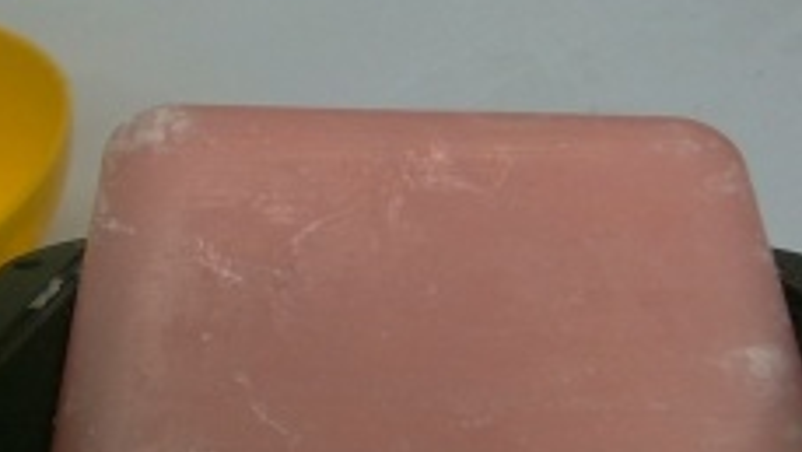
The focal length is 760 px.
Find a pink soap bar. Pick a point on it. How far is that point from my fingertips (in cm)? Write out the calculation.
Where the fingertips would meet: pixel (404, 289), depth ≈ 11.4 cm
Pink soap bar: pixel (436, 369), depth ≈ 7.2 cm
Forward = object depth - fingertip depth = 7.2 - 11.4 = -4.2 cm
Right of the fingertips ≈ -0.1 cm
Down from the fingertips ≈ 0.5 cm
Straight-line distance = sqrt(forward^2 + right^2 + down^2) = sqrt((-4.2)^2 + (-0.1)^2 + 0.5^2) = 4.2 cm
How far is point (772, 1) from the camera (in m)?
0.238
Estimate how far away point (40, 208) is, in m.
0.136
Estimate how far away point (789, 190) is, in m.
0.203
